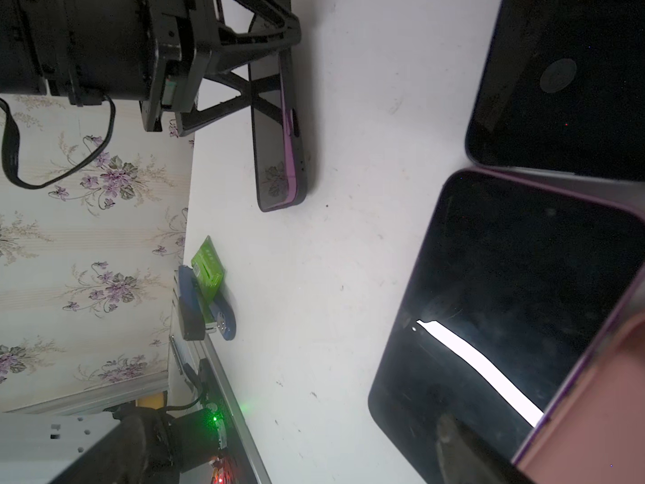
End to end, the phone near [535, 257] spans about 14.6 centimeters.
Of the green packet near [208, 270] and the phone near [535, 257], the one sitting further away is the green packet.
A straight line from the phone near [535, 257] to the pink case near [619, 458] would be 6.9 centimeters long.
